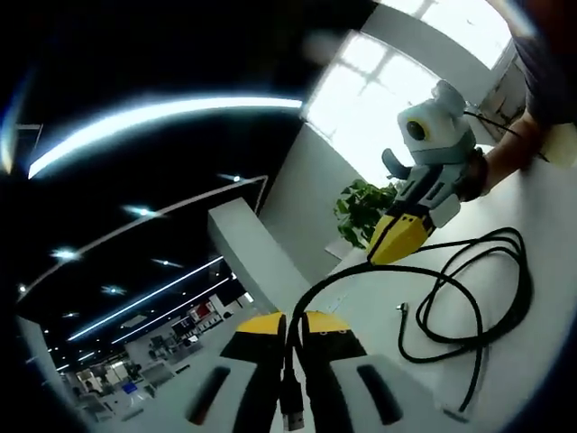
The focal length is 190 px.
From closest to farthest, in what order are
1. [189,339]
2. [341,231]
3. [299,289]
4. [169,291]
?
[341,231] → [299,289] → [189,339] → [169,291]

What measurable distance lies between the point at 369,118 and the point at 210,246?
168.15 inches

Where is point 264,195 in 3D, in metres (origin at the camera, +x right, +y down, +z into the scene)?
(-0.666, -0.538, 4.096)

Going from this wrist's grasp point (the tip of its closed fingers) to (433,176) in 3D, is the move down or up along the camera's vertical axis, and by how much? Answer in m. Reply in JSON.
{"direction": "up", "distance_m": 0.095}

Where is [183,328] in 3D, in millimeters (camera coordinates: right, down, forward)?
(-2868, 2792, 3674)

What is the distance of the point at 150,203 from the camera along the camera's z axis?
2.154 meters

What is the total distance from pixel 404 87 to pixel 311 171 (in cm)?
196.0

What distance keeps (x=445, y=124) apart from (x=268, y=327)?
0.210 m

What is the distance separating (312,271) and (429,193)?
3.896m

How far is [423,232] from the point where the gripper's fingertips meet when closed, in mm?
119

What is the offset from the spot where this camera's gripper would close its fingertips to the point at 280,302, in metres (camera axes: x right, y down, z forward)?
(-0.207, 1.158, 2.476)

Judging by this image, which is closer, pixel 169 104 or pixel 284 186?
pixel 169 104

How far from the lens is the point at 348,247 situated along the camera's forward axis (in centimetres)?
148.0

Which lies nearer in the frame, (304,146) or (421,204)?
(421,204)

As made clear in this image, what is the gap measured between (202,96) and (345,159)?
2.027 m

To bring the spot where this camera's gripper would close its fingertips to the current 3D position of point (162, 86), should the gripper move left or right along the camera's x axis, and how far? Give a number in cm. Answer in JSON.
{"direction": "left", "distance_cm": 129.7}

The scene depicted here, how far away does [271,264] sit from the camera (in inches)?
114.83

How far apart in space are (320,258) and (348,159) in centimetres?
193.8

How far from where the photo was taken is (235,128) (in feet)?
7.535

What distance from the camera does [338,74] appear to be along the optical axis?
2.037 m

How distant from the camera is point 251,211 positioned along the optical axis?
337.2cm

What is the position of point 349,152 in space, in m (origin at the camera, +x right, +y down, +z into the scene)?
(0.759, -0.938, 2.476)

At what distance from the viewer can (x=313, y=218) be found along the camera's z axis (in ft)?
11.010

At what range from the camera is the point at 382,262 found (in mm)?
147

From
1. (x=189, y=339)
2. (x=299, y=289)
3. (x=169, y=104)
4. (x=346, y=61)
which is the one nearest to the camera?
(x=169, y=104)

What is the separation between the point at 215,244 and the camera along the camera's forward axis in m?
3.352
